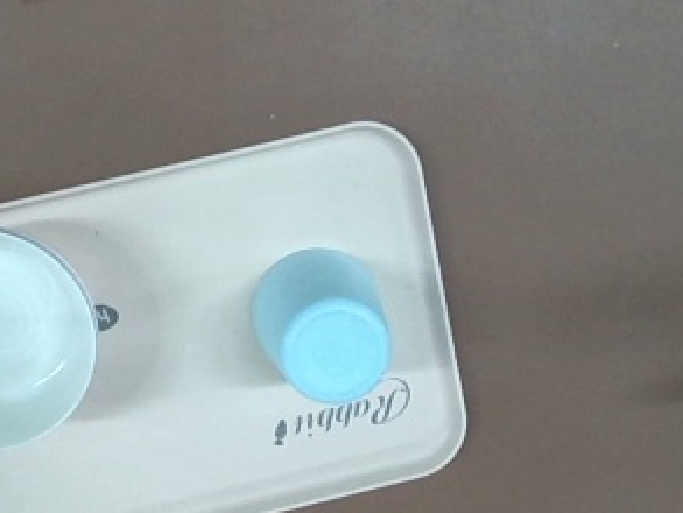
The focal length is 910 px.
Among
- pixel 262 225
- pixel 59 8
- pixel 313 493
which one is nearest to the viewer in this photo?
pixel 59 8

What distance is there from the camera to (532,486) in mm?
584

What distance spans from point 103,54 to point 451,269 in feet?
0.78

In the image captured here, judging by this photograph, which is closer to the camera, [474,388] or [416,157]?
[416,157]

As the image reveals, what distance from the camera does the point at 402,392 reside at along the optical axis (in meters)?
0.56

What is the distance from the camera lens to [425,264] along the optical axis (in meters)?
0.54

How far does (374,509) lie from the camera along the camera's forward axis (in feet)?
1.87

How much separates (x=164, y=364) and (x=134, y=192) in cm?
10.4

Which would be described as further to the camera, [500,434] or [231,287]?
[500,434]

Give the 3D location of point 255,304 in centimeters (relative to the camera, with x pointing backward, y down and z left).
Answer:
(-52.1, 2.8, 5.1)

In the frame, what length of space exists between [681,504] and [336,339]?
0.30 meters

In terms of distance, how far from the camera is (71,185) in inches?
19.73

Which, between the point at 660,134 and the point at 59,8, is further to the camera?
the point at 660,134

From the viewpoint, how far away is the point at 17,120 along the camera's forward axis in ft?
1.60

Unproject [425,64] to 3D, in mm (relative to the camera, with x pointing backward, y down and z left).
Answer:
(-521, -109, -46)

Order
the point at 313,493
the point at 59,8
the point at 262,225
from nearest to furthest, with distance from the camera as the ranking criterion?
the point at 59,8, the point at 262,225, the point at 313,493

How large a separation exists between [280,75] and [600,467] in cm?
31.8

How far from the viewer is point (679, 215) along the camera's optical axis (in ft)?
1.85

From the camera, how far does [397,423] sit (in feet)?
1.83

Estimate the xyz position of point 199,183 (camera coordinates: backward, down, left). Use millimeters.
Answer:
(-512, -42, 82)

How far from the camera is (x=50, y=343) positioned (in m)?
0.50

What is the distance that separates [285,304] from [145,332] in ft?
0.34

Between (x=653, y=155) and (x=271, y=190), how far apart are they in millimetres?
228
